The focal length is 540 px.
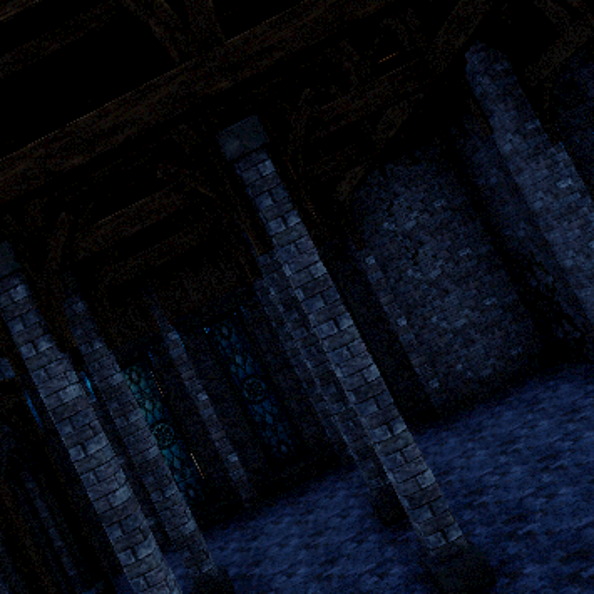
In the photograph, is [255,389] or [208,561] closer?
[208,561]

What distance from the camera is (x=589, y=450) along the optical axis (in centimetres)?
1038

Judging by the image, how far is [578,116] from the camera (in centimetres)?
1374

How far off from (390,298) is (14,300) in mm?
10933

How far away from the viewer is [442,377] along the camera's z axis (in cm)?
1593

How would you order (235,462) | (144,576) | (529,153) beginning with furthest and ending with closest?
(235,462)
(529,153)
(144,576)

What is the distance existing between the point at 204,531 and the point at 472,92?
43.8 feet

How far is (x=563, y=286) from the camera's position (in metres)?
14.7

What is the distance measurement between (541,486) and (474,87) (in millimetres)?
8975

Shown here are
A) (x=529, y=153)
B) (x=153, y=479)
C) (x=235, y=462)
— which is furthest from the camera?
(x=235, y=462)

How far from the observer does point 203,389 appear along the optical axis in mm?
14993

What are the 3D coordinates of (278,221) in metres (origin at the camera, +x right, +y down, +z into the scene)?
(-0.32, -1.05, 7.77)

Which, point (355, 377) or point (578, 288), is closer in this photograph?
point (355, 377)

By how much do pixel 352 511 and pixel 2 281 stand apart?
8.83 meters

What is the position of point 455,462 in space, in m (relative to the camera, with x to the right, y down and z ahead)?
(3.37, 3.68, 12.32)

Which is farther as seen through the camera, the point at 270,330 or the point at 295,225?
the point at 270,330

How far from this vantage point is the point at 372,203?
16.1 meters

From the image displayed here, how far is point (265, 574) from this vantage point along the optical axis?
1060cm

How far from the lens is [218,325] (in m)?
15.7

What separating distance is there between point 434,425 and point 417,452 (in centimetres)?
820

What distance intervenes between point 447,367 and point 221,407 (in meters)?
6.48

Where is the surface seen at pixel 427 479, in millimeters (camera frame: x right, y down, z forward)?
(1734, 2546, 7673)

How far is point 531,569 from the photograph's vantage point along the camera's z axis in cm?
764
